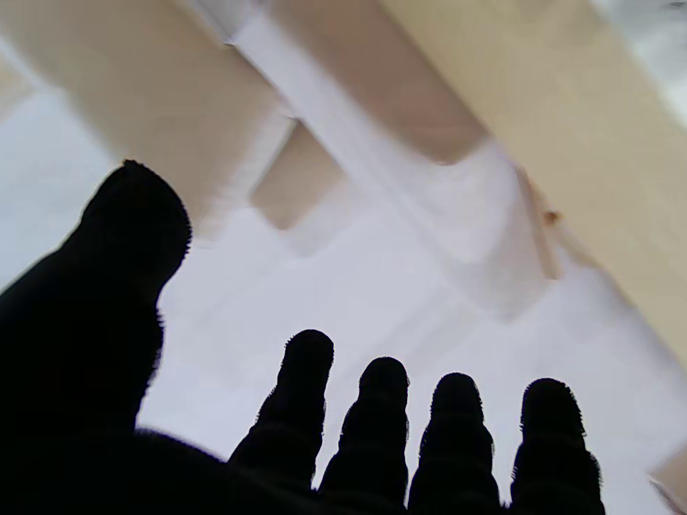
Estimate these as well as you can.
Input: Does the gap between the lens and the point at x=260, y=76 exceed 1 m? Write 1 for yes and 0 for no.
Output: 0
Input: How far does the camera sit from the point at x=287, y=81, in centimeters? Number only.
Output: 47.5
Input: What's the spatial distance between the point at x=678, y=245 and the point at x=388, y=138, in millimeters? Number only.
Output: 311
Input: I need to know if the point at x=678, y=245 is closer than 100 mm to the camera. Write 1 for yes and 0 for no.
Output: 0
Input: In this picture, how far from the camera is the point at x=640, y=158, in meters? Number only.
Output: 0.259
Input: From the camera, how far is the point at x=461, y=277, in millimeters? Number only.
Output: 542
